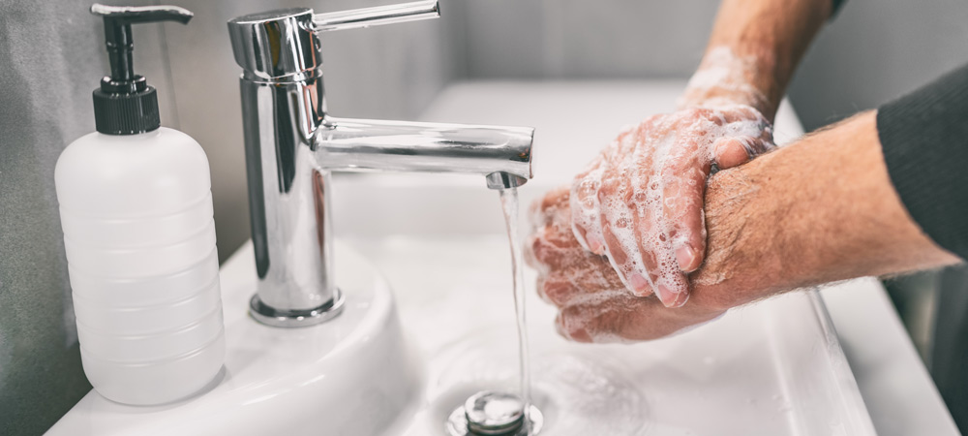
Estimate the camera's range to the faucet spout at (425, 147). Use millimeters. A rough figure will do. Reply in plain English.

The photo places the faucet spout at (425, 147) at a depth of 567 mm.

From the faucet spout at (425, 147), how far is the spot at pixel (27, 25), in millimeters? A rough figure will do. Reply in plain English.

From the faucet spout at (425, 147) to the spot at pixel (27, 25) it is 190 mm.

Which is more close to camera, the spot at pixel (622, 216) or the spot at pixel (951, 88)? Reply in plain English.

In the comparison between the spot at pixel (622, 216) and the spot at pixel (951, 88), the closer to the camera is the spot at pixel (951, 88).

